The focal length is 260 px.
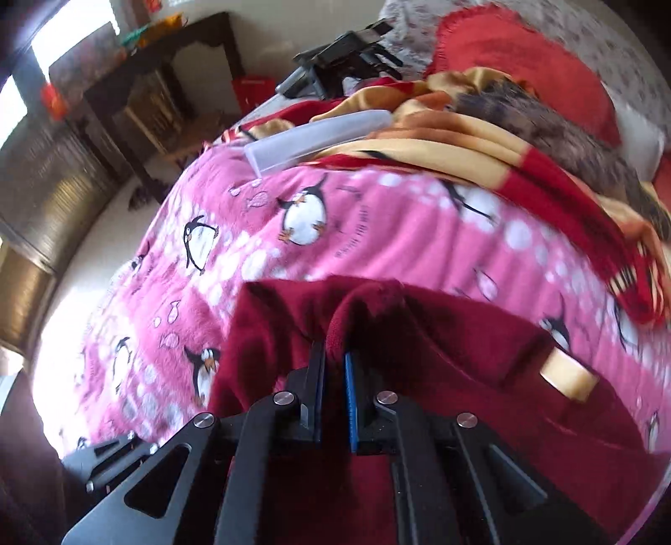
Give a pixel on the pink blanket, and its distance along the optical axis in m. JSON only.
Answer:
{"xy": [377, 234], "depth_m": 0.155}

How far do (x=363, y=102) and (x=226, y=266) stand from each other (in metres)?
0.232

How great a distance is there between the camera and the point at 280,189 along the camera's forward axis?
0.186 metres

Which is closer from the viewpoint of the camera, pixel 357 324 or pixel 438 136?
pixel 357 324

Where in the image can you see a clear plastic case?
(318,136)

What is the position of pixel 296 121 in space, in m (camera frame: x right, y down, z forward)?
(-0.046, -0.189, 0.259)

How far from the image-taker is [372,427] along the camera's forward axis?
6.9 cm

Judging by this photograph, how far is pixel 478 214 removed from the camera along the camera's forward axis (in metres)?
0.145

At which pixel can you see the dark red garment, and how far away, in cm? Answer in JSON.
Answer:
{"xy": [440, 335], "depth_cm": 12.3}

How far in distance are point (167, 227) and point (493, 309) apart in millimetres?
309

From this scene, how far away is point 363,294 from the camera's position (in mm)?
122

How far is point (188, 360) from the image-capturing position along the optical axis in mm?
161

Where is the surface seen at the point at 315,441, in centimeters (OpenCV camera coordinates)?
(-0.6, 4.6, 6.5)

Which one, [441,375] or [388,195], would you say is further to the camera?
[388,195]

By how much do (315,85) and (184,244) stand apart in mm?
287

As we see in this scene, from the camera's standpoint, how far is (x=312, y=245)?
6.49 inches

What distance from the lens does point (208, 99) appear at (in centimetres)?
128.3

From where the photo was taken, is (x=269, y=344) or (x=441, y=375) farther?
(x=269, y=344)

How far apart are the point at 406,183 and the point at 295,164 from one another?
0.099 metres

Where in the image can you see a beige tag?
(568, 372)

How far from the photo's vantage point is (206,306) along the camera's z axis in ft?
0.599
